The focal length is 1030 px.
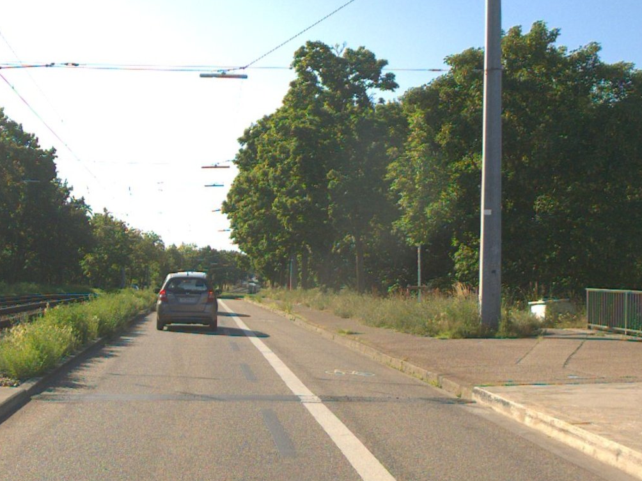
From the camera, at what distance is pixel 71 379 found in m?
14.2

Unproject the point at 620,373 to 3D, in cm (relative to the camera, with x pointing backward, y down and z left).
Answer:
(-1507, 180, -422)

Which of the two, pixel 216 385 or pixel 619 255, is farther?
pixel 619 255

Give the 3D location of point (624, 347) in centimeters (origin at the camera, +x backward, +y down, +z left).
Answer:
(-1957, 189, -555)

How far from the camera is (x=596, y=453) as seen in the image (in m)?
9.44

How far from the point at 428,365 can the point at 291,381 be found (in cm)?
303

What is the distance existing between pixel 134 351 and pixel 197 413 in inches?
346

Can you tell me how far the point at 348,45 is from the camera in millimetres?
42565

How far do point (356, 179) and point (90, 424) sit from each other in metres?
34.3

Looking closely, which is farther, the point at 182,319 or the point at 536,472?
the point at 182,319

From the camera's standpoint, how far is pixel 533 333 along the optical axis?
80.0 ft

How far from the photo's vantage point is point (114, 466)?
25.8ft

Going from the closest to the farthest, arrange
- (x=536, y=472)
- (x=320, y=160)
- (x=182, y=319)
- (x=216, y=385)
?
(x=536, y=472)
(x=216, y=385)
(x=182, y=319)
(x=320, y=160)

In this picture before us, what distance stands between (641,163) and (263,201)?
22.4m

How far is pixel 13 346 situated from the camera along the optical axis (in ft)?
44.0

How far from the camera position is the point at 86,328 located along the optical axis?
1917 cm

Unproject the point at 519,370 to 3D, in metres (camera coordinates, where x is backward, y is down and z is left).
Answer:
(-15.61, 1.84, -2.92)

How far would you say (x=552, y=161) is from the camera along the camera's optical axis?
3582 centimetres

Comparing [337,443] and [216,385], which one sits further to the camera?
[216,385]

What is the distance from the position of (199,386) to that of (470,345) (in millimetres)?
8335

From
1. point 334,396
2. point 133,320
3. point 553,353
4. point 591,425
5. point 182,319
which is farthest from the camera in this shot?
point 133,320

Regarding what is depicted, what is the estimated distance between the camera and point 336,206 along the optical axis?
40.4m

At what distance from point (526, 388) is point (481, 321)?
11337 millimetres
